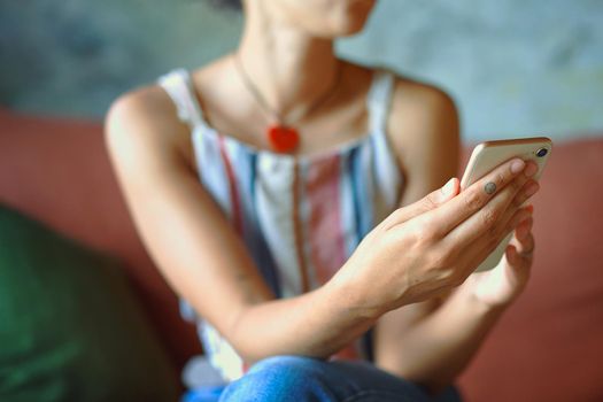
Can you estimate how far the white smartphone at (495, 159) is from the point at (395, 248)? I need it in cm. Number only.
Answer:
12
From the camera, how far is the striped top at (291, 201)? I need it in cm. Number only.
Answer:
146
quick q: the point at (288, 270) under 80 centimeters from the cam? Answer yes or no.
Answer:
no
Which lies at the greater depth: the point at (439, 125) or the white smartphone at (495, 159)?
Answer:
point at (439, 125)
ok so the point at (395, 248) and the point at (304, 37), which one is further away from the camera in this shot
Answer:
point at (304, 37)
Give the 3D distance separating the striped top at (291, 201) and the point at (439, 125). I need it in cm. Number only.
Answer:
20
